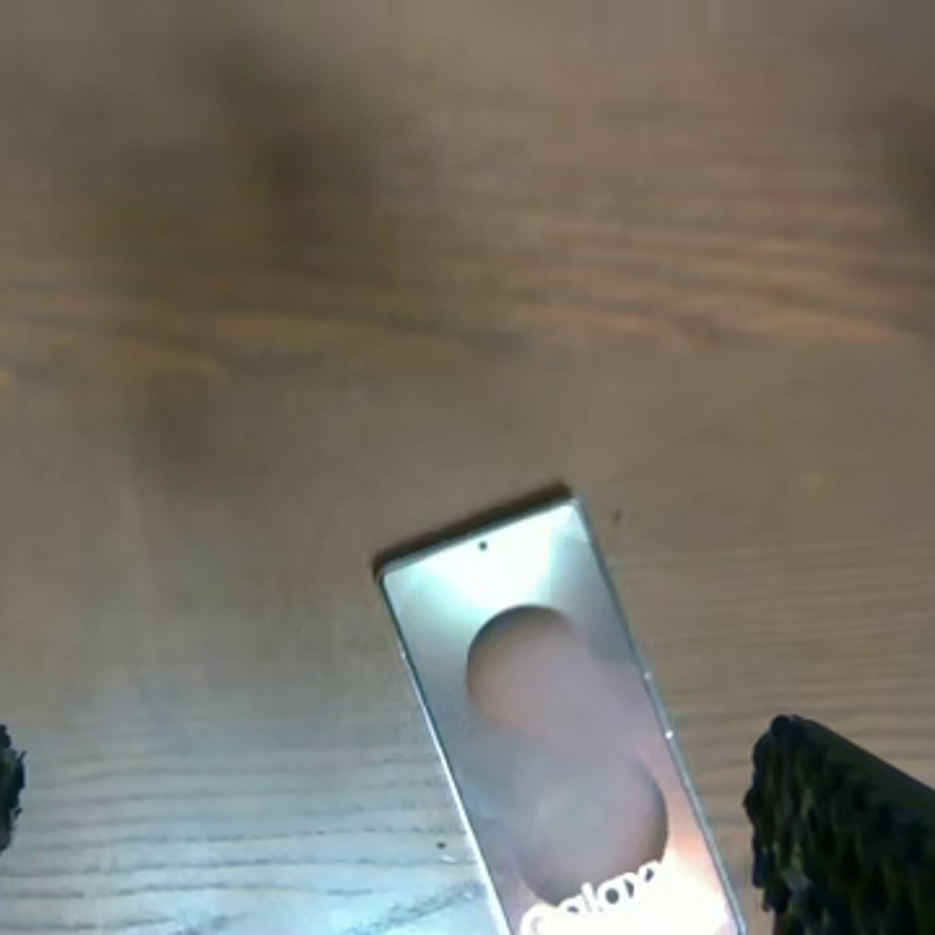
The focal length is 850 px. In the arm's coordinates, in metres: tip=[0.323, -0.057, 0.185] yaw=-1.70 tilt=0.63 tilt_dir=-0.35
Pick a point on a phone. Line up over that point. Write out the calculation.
Phone: at (554, 715)
Going straight down, the gripper lands at: (296, 658)
Offset right in the picture: about 0.087 m
Offset up in the picture: about -0.019 m
Picture right, in the arm's axes = (cos(yaw), sin(yaw)) = (cos(-1.70), sin(-1.70)) = (-0.129, -0.992)
Picture up, in the arm's axes = (-sin(yaw), cos(yaw)) = (0.992, -0.129)
Move = offset right * picture right + offset up * picture up = 0.087 * (-0.129, -0.992) + (-0.019) * (0.992, -0.129) = (-0.030, -0.084) m
Goal = tip + move = (0.323, -0.057) + (-0.030, -0.084) = (0.293, -0.141) m
Length of the move = sqrt((-0.030)^2 + (-0.084)^2) = 0.089 m
Lined up to begin with (within 0.02 m)? 0.089 >= 0.02, so no
